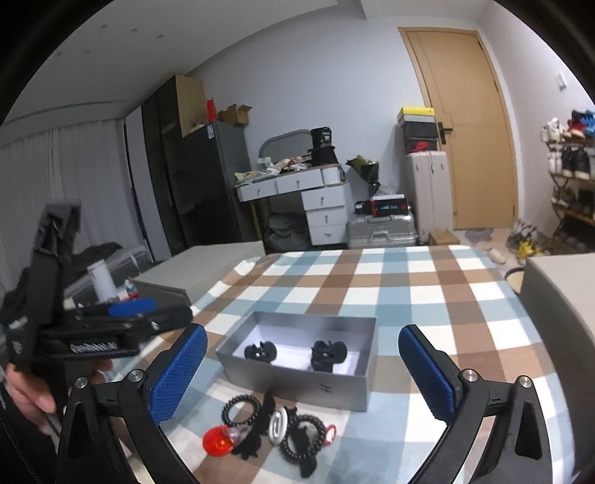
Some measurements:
### Distance of the checked cloth at (x=372, y=283) from the lens, in m? No need to be exact. Just the number.
0.5

### How far does the gray box at (x=298, y=376) lie from the point of view of this shot, in m? No need to be exact. Just the number.
0.2

### Estimate depth: point (x=373, y=125). Report lengths in m. No need to be exact. Just the number.
1.8

### Can you tell how far point (x=405, y=319) is from the camera, in m? No need to be exact. Just the number.
0.3

